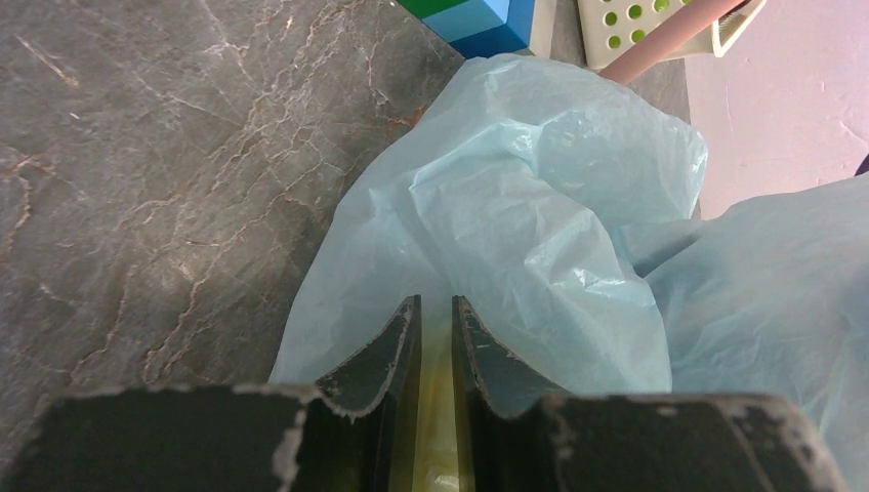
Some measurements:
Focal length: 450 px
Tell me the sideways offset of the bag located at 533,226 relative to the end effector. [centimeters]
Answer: 3.1 right
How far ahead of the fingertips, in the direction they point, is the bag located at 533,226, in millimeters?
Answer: 13
